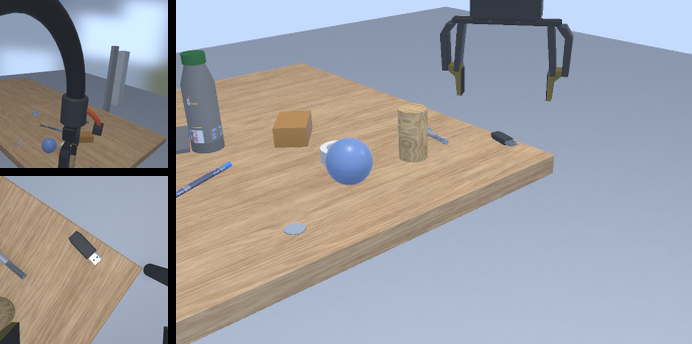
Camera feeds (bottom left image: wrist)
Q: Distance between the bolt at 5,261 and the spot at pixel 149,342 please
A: Around 129.4 centimetres
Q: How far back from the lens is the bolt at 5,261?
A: Around 19.6 centimetres
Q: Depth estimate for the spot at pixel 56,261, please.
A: Around 20.4 centimetres
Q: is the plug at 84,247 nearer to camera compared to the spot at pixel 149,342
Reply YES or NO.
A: YES
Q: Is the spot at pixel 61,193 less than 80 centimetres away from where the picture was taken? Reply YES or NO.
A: NO
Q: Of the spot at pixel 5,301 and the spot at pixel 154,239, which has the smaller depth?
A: The spot at pixel 5,301
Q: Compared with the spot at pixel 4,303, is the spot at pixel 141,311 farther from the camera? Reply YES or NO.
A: YES
